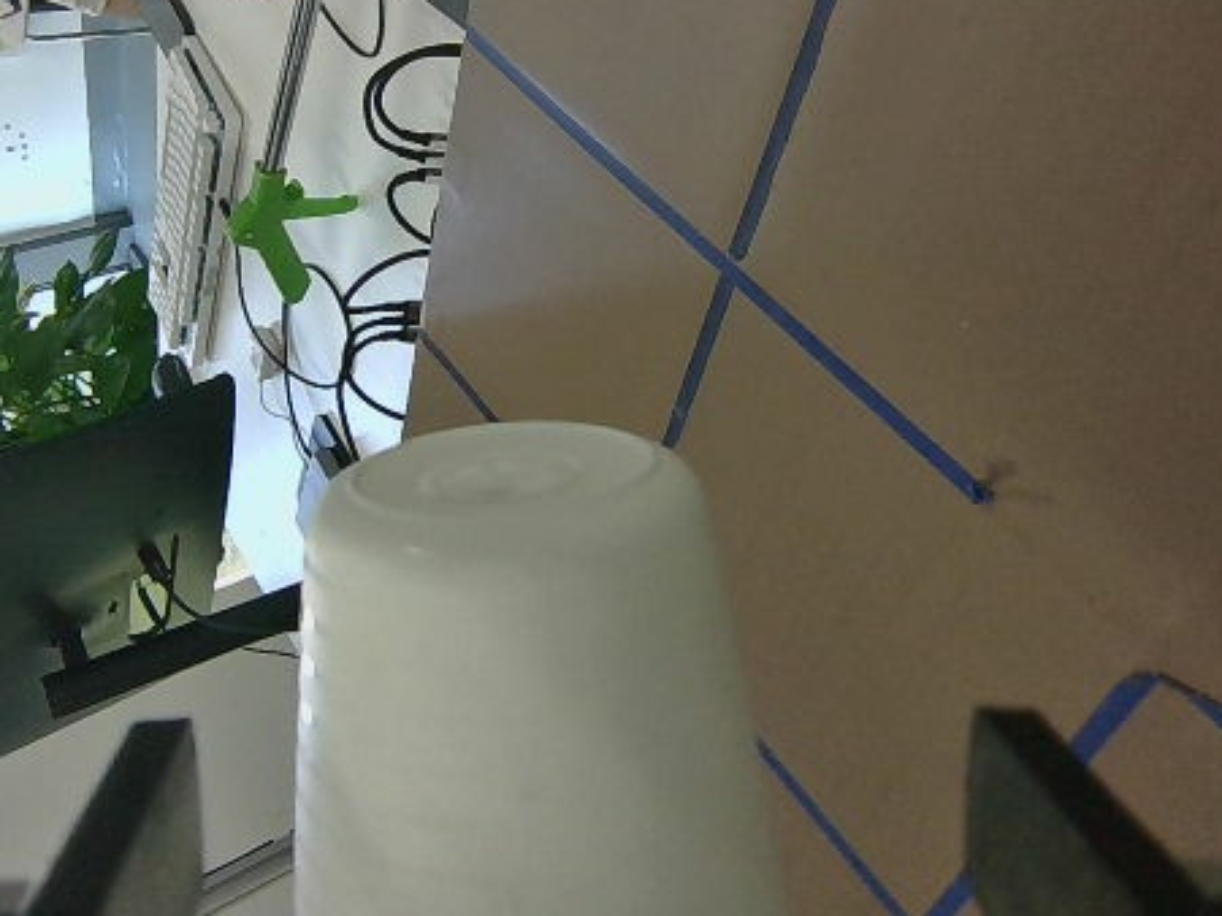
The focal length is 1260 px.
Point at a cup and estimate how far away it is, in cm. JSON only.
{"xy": [518, 697], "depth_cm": 15.2}
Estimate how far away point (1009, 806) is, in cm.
13.3
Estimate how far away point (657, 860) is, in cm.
15.2
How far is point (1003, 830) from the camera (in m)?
0.134
